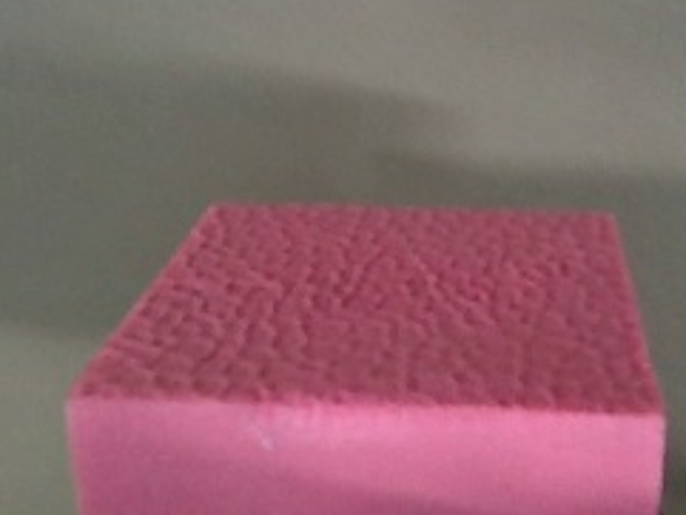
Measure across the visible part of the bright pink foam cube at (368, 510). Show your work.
True size ≈ 5.8 cm
Endpoints: (81, 510), (656, 510)
Size in the image = 656 - 81 = 575 px
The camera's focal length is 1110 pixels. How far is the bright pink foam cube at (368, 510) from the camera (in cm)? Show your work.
Distance = focal length · true size / size in the image = 1110 · 5.8 / 575 = 11.2 cm
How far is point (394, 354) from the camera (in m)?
0.12
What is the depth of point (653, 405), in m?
0.11
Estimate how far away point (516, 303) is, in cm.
12.8
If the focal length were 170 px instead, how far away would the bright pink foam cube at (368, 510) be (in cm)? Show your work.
Distance = focal length · true size / size in the image = 170 · 5.8 / 575 = 1.7 cm
